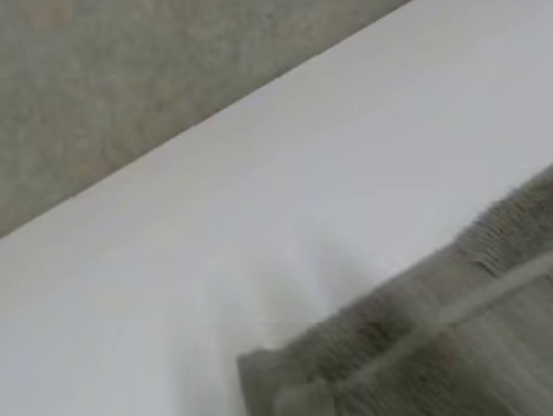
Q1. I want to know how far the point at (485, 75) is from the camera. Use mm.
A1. 451 millimetres from the camera.

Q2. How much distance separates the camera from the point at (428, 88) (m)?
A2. It's roughly 0.475 metres from the lens.

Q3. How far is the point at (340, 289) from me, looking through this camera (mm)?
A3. 337 millimetres or so.

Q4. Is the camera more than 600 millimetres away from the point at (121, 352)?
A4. no

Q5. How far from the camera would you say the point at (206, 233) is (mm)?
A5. Approximately 453 millimetres.

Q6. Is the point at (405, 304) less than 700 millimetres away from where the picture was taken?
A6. yes

